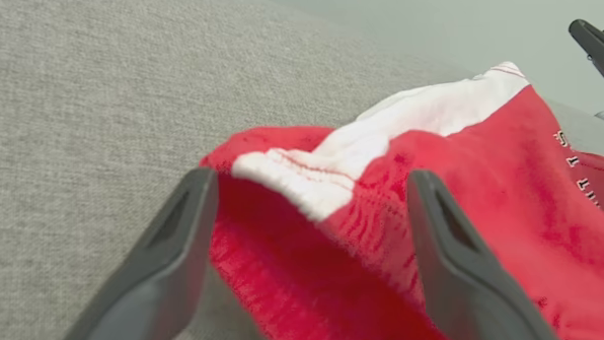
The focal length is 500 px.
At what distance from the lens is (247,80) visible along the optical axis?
21.3 centimetres

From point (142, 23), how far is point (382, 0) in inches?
20.76

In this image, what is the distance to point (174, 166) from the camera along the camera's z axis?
159mm

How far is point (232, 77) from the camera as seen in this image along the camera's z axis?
209 millimetres

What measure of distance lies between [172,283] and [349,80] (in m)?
0.203

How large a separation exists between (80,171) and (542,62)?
36.17 inches

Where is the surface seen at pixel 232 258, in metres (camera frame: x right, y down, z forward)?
(-0.016, 0.021, 0.118)

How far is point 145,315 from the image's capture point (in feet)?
0.233

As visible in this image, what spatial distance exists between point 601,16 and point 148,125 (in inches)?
35.49

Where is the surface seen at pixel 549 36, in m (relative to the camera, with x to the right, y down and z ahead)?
(0.425, -0.229, 0.833)

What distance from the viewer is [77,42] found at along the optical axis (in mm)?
174

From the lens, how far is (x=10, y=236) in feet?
0.387

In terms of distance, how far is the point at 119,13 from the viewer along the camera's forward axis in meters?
0.201

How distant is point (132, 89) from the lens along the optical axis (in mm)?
172

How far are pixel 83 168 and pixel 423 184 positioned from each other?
0.315 feet

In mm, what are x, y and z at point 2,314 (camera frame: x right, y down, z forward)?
(-65, 31, 107)

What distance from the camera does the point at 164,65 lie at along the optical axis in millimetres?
190
